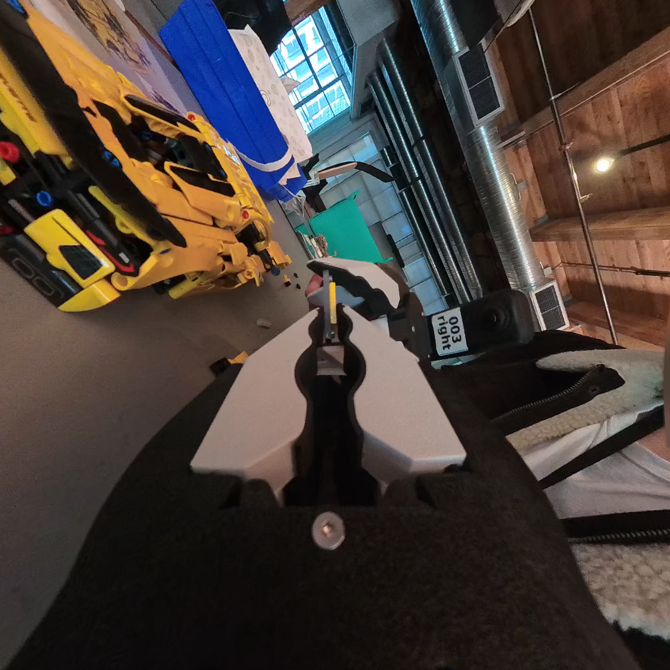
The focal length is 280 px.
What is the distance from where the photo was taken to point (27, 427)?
0.284 feet

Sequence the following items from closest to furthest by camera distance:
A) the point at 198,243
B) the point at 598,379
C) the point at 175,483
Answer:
1. the point at 175,483
2. the point at 198,243
3. the point at 598,379

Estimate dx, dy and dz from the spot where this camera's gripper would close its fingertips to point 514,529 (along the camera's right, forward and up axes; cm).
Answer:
(3.4, -9.9, -5.1)

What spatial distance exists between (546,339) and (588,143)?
382.7 cm

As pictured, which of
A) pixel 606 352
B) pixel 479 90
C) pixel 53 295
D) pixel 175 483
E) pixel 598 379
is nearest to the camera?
pixel 175 483

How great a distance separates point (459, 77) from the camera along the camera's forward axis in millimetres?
2837

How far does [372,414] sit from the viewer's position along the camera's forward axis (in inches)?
3.02

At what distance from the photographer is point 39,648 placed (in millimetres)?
40

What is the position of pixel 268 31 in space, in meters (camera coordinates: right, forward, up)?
(-0.294, 1.238, 1.337)

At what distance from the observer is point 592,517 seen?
0.20 m

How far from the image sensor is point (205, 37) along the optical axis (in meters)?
0.45

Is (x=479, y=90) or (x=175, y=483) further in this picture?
(x=479, y=90)

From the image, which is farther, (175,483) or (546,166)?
(546,166)

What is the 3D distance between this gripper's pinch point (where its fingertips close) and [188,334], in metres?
0.10

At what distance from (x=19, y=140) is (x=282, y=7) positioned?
1711 mm

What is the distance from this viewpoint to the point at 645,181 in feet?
8.34

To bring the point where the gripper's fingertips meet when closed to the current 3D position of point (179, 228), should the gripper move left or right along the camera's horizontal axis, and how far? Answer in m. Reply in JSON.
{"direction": "left", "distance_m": 0.072}

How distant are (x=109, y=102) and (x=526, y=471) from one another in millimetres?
198

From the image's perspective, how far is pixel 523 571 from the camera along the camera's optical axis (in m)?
0.04

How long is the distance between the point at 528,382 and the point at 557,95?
3326 mm

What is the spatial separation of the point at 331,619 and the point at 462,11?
106.1 cm

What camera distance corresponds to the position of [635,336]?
3.13m

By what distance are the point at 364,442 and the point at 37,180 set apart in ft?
0.45

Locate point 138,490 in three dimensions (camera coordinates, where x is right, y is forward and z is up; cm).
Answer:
(-4.1, 5.9, -3.3)

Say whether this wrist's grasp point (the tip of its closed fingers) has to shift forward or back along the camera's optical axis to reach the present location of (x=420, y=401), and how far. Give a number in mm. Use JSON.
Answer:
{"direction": "back", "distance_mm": 72}

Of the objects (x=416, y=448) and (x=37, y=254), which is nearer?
(x=416, y=448)

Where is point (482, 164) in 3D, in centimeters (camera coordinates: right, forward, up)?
(168.7, 321.7, 194.7)
